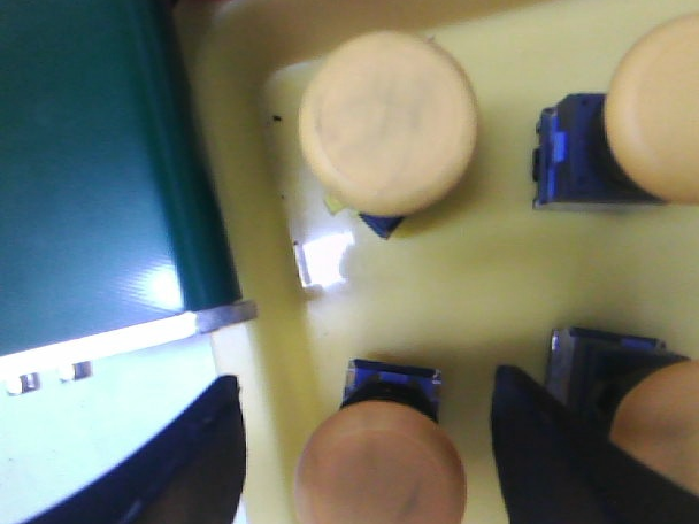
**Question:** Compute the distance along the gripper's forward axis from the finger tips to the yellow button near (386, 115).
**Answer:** 23 mm

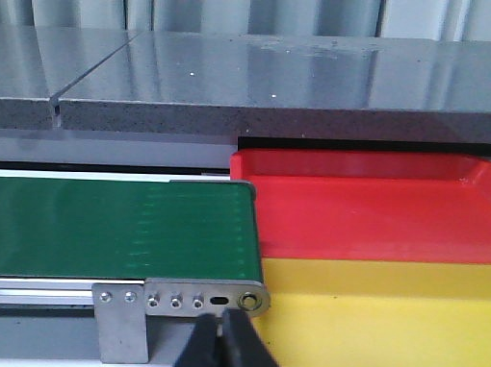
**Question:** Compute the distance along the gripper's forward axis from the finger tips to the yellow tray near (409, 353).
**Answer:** 192 mm

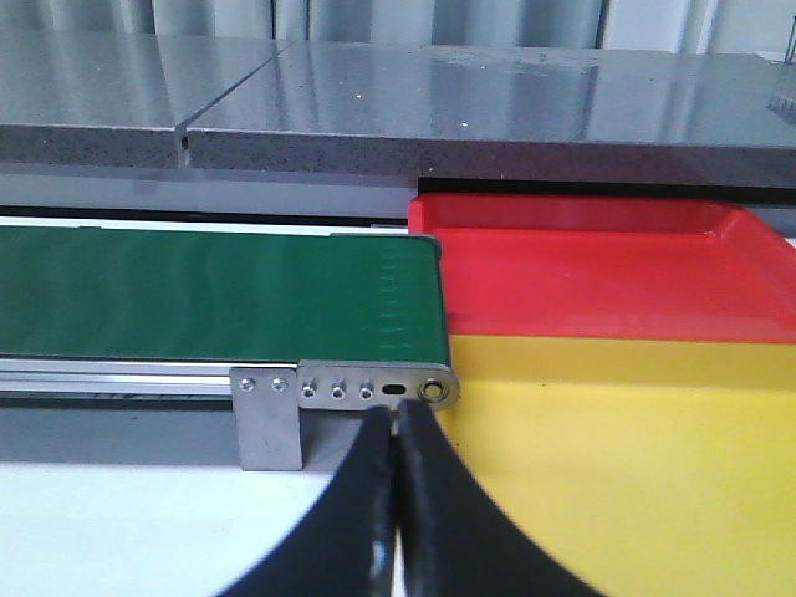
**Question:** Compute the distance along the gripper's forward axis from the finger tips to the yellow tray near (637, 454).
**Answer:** 193 mm

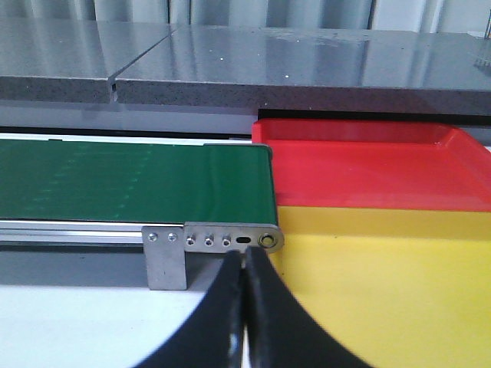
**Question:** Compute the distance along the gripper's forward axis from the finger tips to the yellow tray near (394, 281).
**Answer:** 191 mm

